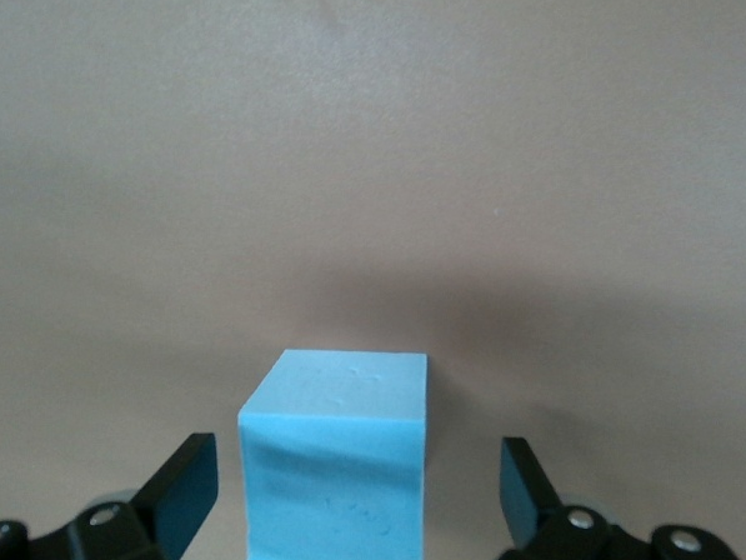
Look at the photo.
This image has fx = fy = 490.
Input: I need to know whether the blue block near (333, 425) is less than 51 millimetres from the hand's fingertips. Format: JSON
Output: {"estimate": true}
